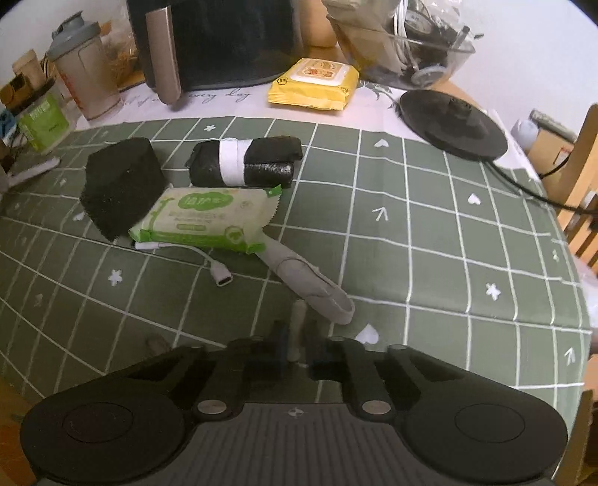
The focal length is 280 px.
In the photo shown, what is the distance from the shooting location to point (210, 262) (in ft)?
0.645

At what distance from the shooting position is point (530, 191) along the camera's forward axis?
217 millimetres

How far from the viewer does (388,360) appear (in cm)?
8.1

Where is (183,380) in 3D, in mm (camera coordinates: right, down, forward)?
(-31, 33, 68)

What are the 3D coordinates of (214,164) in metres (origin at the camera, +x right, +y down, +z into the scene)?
(-0.065, -0.077, 0.212)

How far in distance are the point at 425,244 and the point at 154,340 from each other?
209 mm

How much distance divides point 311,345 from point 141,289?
0.492 feet

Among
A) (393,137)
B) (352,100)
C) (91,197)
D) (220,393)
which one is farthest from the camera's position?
(352,100)

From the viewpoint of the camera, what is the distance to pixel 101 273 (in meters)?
0.195

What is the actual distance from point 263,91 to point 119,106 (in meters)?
0.251

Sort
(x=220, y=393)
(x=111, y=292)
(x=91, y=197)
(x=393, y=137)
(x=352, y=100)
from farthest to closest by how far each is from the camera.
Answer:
1. (x=352, y=100)
2. (x=393, y=137)
3. (x=111, y=292)
4. (x=91, y=197)
5. (x=220, y=393)

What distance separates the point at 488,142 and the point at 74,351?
1.526ft

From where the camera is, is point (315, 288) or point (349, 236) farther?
point (349, 236)

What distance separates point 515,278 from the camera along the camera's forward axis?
18.1 cm

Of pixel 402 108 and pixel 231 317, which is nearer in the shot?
pixel 231 317

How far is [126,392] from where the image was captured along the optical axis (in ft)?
0.184

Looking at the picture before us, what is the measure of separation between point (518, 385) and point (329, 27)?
1.972ft

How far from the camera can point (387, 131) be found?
0.908 feet

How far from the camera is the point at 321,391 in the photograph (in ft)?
0.496

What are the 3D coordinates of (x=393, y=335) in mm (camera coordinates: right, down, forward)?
(63, 48, 166)

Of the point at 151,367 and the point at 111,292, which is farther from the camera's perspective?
the point at 111,292

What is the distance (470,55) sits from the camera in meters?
0.246

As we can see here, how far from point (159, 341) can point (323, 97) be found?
0.933ft
